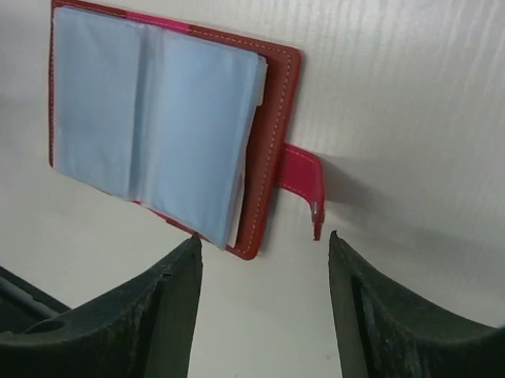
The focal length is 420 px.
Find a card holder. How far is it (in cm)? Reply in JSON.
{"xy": [138, 79], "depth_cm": 20.9}
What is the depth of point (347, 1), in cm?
16.5
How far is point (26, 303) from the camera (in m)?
0.34
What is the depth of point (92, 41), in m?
0.22
